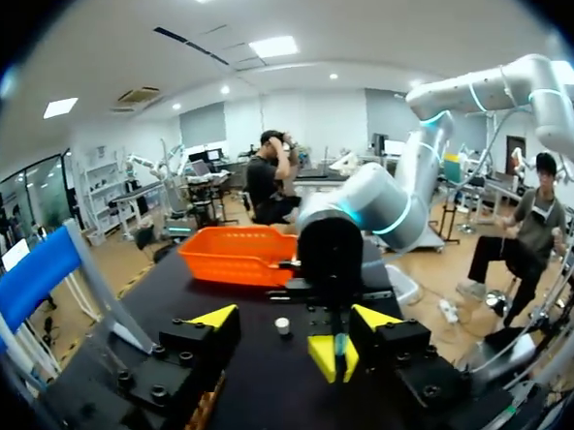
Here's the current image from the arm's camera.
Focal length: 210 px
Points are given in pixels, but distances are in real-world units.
From pixel (159, 174), how far is pixel (439, 220)?
Answer: 4.14 m.
From pixel (193, 217), how far is pixel (322, 112)?
Answer: 3.96 m.
From pixel (188, 221), how far is pixel (194, 68)?
Answer: 2.53 m.
depth check: pixel (121, 193) vs pixel (194, 68), which is farther
Answer: Pixel (121, 193).
closer one? pixel (322, 112) / pixel (439, 220)
Answer: Pixel (439, 220).
